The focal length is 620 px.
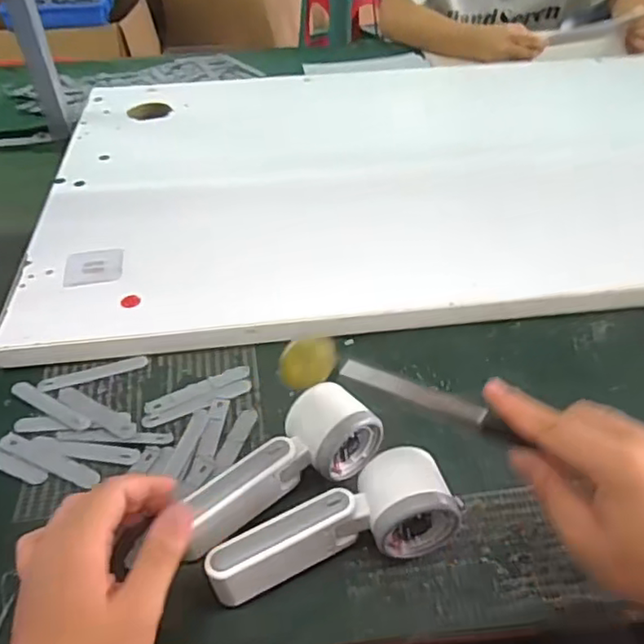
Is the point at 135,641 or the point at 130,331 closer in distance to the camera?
the point at 135,641

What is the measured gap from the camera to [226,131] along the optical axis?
0.886 meters

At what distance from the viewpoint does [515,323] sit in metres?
0.601

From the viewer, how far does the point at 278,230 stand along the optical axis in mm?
773

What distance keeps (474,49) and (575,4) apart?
0.376 metres

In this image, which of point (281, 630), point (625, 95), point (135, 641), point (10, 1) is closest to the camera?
point (135, 641)

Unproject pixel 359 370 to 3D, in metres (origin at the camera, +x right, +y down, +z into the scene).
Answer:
(0.024, 0.030, 0.384)

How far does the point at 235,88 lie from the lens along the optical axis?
96.3 centimetres

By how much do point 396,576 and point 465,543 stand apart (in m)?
0.056

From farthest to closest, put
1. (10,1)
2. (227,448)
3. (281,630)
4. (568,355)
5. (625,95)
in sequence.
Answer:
(625,95) > (10,1) > (568,355) > (227,448) > (281,630)

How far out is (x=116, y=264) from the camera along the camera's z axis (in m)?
0.638

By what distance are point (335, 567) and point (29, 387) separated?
1.044 ft

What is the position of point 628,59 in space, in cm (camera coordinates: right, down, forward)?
(50.6, -43.3, 101.5)

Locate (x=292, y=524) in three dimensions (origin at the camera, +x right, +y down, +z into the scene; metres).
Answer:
(-0.019, 0.131, 0.399)

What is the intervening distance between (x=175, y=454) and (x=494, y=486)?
25.0cm

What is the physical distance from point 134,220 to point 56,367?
0.219 m

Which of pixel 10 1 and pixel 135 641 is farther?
pixel 10 1

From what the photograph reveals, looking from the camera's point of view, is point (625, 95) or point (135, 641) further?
point (625, 95)

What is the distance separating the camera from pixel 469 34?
1083 mm

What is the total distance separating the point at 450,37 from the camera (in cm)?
110.0

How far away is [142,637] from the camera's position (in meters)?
0.344

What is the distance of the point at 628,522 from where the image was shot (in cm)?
33.4

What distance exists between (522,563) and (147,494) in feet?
0.844
